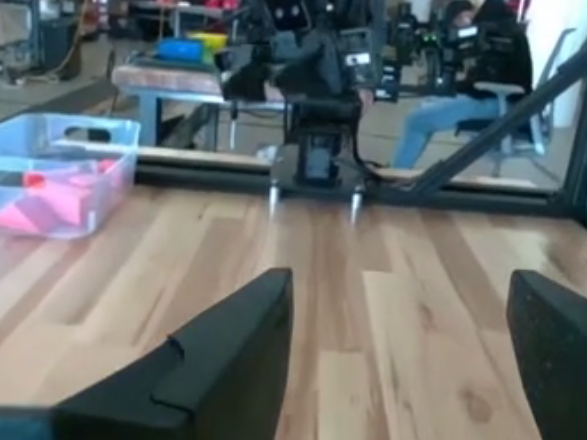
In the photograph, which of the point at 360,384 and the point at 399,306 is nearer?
the point at 360,384

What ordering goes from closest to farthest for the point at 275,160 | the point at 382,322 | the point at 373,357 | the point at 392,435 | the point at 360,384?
the point at 392,435 → the point at 360,384 → the point at 373,357 → the point at 382,322 → the point at 275,160

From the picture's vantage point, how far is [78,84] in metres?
4.416

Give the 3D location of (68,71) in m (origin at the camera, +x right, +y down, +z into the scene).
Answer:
(-1.648, -1.099, 4.405)

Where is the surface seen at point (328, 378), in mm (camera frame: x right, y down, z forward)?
(26, 112, 410)

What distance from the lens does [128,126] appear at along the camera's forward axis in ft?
2.526

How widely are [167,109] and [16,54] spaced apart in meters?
3.179

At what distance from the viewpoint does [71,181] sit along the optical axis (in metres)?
0.589

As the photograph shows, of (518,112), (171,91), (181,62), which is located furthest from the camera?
(181,62)

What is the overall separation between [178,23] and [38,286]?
4.180 metres

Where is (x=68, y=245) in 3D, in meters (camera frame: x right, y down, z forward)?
(-0.216, 0.024, 0.584)

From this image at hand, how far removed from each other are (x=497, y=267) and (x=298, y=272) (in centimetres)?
21.9

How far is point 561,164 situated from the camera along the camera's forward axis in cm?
80.2

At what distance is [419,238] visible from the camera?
0.661m

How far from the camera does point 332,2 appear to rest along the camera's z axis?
0.633 metres

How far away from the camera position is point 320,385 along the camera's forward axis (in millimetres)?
403

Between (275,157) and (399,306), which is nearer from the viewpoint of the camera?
(399,306)

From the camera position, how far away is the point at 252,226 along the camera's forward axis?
2.170ft

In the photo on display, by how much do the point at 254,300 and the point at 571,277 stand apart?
0.585m

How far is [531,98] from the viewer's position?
2.306 ft

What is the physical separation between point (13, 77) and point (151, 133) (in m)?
3.330

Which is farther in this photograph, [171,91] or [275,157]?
[171,91]

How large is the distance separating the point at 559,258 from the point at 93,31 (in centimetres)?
438.9
